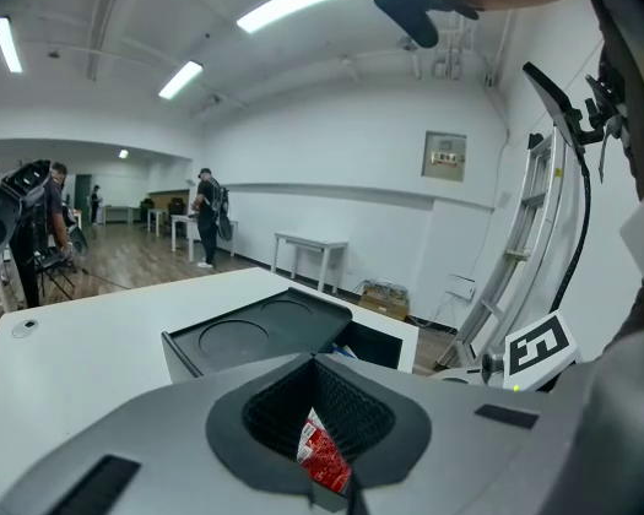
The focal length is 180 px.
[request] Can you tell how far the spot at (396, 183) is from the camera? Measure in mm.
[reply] roughly 2053 millimeters
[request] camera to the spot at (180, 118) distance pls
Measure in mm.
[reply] roughly 2880 millimeters
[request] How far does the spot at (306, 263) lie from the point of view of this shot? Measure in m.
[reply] roughly 2.786 meters
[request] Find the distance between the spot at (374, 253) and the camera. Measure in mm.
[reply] roughly 2336 millimeters
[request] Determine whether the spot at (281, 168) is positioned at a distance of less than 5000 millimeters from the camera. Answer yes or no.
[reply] yes
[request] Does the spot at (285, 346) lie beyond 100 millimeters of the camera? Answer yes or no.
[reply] yes
